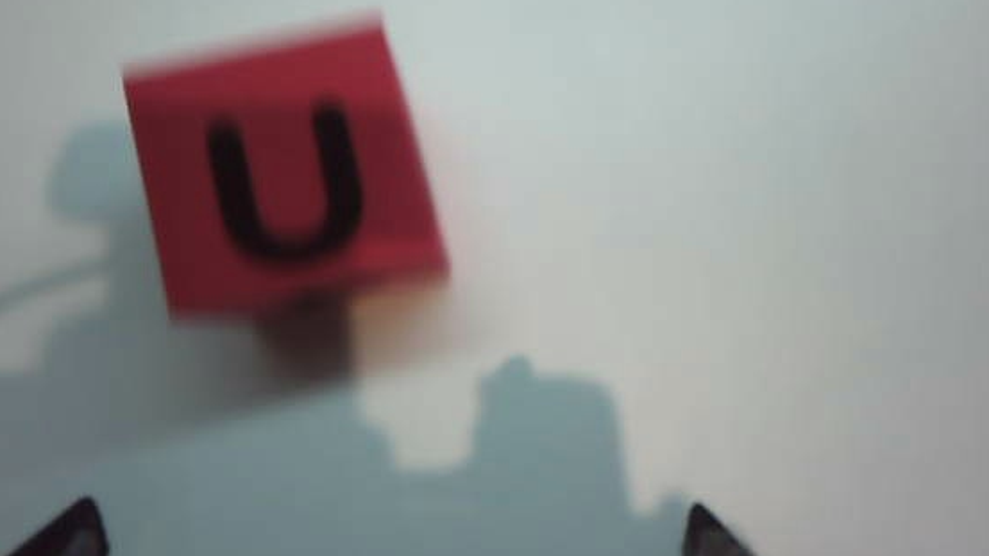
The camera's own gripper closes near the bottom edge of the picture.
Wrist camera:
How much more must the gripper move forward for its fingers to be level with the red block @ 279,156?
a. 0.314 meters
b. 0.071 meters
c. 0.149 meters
b.
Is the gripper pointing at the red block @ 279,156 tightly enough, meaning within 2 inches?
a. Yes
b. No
a.
